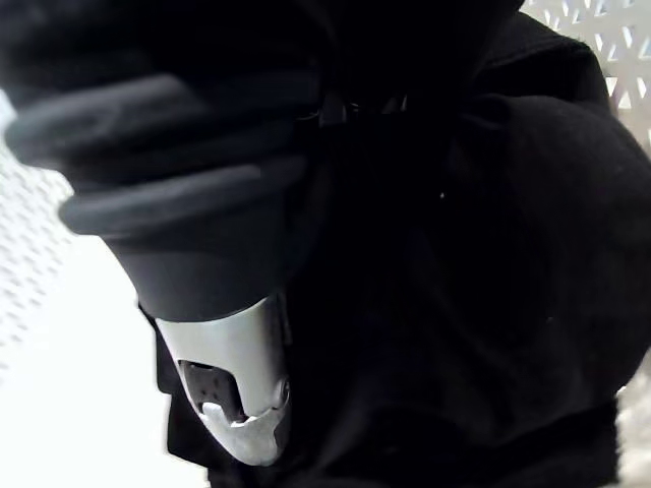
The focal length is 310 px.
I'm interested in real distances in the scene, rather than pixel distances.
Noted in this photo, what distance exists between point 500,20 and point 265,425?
0.11 metres

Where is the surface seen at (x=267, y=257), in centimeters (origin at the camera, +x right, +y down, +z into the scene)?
(-1.0, 0.1, 6.1)

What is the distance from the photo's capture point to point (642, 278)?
0.249ft

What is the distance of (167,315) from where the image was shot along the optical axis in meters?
0.06

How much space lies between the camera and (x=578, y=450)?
0.10 metres

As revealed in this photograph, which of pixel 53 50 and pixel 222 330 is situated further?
pixel 222 330

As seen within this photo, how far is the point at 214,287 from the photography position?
0.193ft

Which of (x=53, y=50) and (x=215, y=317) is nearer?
(x=53, y=50)

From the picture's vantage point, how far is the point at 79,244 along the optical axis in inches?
8.47

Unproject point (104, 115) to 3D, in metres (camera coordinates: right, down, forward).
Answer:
(-0.029, -0.019, 0.041)

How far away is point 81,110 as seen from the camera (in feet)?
0.14

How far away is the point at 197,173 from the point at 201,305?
0.087 ft

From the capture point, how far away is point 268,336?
0.230 ft

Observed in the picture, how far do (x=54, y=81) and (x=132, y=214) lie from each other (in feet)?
0.07

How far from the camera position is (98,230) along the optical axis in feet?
0.17

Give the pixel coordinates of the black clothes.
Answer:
(489, 254)
